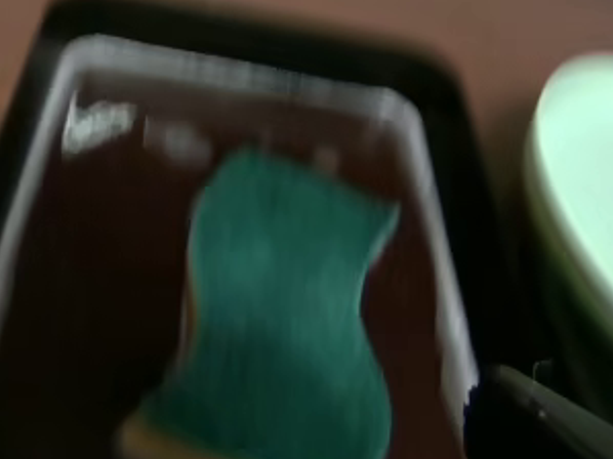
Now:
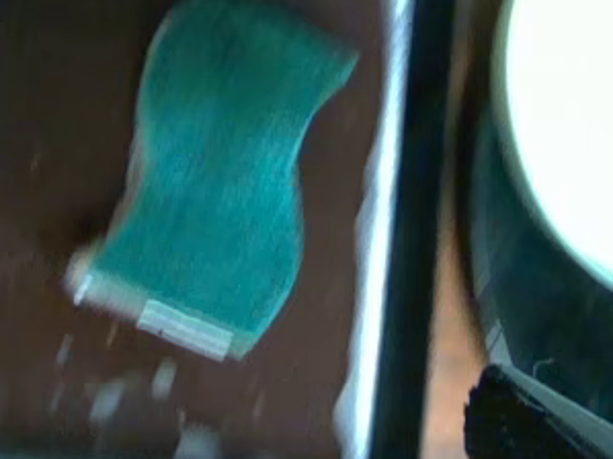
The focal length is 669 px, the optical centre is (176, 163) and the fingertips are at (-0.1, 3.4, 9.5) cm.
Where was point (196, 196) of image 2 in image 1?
[262, 334]
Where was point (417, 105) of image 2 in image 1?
[469, 265]
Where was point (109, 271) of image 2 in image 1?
[166, 425]
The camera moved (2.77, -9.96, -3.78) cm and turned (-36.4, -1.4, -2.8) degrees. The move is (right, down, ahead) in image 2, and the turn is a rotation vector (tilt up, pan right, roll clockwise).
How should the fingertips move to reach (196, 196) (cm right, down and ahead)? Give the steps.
Match in image 1: (262, 334)
Lens distortion: small
With the camera's turn undone = (262, 334) rotated by (36.4, 1.4, 2.8) degrees = (286, -103)
Shift in y = -103 - 196 = -299 px
Pixels from centre = -103 - 163 = -266 px
Depth = (focal length * move down - pixels from centre * move ahead) / shift = (669 * (-9.96) - (-266) * (-3.78)) / (-299) = (-6663.24 - 1005.48) / (-299) = -7668.72 / (-299) = 25.6 cm
Right of the camera = (x - centre x) * depth / focal length = (196 - 176) * 25.6 / 669 = 0.8 cm
Down from the camera = (y - centre y) * depth / focal length = (196 - 163) * 25.6 / 669 = 1.3 cm
Offset = (right, down, depth) - fingertips = (0.8, 1.3, 25.6) - (-0.1, 3.4, 9.5) = (0.9, -2.1, 16.1) cm
Between the fingers? no
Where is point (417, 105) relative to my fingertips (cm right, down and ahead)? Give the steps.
Match in image 1: (469, 265)
Lens distortion: small
With the camera's turn undone = (469, 265) rotated by (36.4, 1.4, 2.8) degrees = (528, -172)
Shift in y = -172 - 105 = -277 px
Pixels from centre = -172 - 163 = -335 px
Depth = (focal length * move down - pixels from centre * move ahead) / shift = (669 * (-9.96) - (-335) * (-3.78)) / (-277) = (-6663.24 - 1266.3) / (-277) = -7929.54 / (-277) = 28.6 cm
Right of the camera = (x - centre x) * depth / focal length = (417 - 176) * 28.6 / 669 = 10.3 cm
Down from the camera = (y - centre y) * depth / focal length = (105 - 163) * 28.6 / 669 = -2.5 cm
Offset = (right, down, depth) - fingertips = (10.3, -2.5, 28.6) - (-0.1, 3.4, 9.5) = (10.4, -5.9, 19.1) cm
Between the fingers? no
